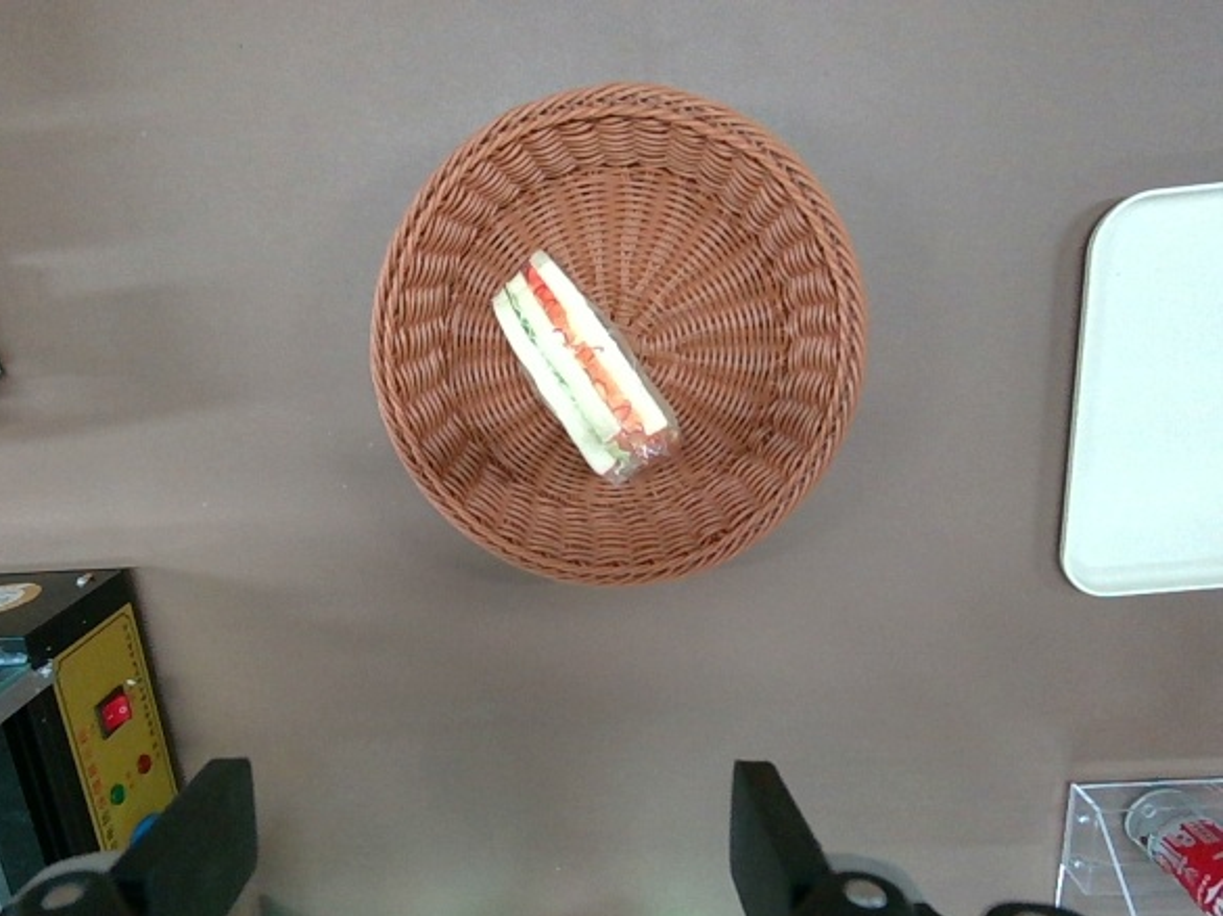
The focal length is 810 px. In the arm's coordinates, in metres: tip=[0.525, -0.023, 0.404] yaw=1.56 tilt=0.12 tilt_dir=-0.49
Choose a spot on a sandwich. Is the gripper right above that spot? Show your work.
Sandwich: pixel (582, 394)
Going straight down, the gripper lands at: (569, 435)
Gap right in the picture ≈ 0.011 m
Gap up in the picture ≈ 0.039 m
Picture right, in the arm's axes = (cos(yaw), sin(yaw)) = (cos(1.56), sin(1.56)) = (0.011, 1.000)
Picture up, in the arm's axes = (-sin(yaw), cos(yaw)) = (-1.000, 0.011)
Move = gap right · picture right + gap up · picture up = 0.011 · (0.011, 1.000) + 0.039 · (-1.000, 0.011) = (-0.039, 0.011) m
Goal = tip + move = (0.525, -0.023) + (-0.039, 0.011) = (0.486, -0.012) m
Length of the move = √((-0.039)² + 0.011²) = 0.041 m
Lined up (within 0.02 m)? 0.041 ≥ 0.02, so no
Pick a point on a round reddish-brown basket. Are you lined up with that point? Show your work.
Round reddish-brown basket: pixel (764, 252)
Going straight down, the gripper lands at: (569, 435)
Gap right in the picture ≈ 0.120 m
Gap up in the picture ≈ 0.114 m
Picture right, in the arm's axes = (cos(yaw), sin(yaw)) = (cos(1.56), sin(1.56)) = (0.011, 1.000)
Picture up, in the arm's axes = (-sin(yaw), cos(yaw)) = (-1.000, 0.011)
Move = gap right · picture right + gap up · picture up = 0.120 · (0.011, 1.000) + 0.114 · (-1.000, 0.011) = (-0.113, 0.121) m
Goal = tip + move = (0.525, -0.023) + (-0.113, 0.121) = (0.412, 0.098) m
Length of the move = √((-0.113)² + 0.121²) = 0.166 m
Lined up (within 0.02 m)? 0.166 ≥ 0.02, so no
